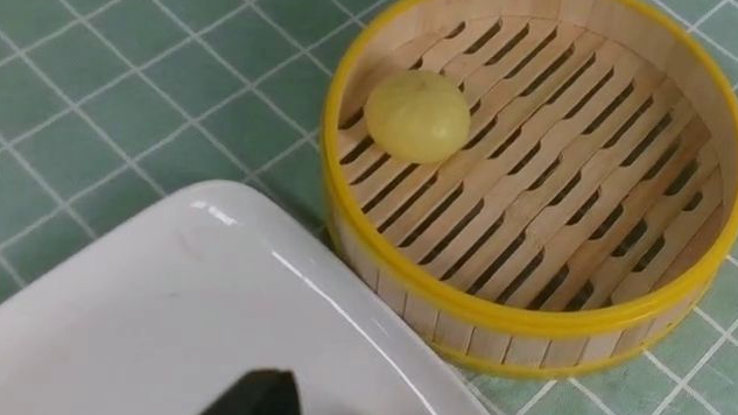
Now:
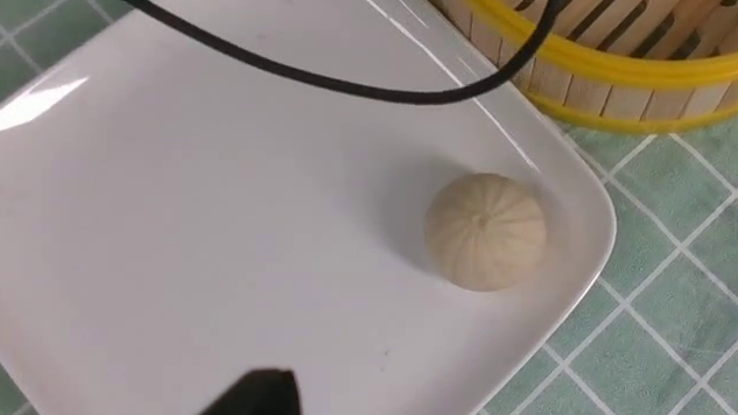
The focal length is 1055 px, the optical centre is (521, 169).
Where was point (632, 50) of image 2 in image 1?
[529, 302]
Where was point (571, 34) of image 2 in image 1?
[471, 288]
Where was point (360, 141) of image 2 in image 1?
hidden
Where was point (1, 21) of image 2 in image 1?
out of view
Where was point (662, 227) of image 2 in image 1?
out of view
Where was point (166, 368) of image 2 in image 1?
out of view
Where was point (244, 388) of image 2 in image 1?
on the gripper
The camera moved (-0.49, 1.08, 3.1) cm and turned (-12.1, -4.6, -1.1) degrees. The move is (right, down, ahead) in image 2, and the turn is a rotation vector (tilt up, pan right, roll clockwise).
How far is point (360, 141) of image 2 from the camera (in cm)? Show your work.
Match in image 1: hidden, so can't triangulate
Depth by eye ≈ 49.9 cm
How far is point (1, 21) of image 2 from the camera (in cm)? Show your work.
Match in image 1: out of view, so can't triangulate
Depth by eye ≈ 50.9 cm
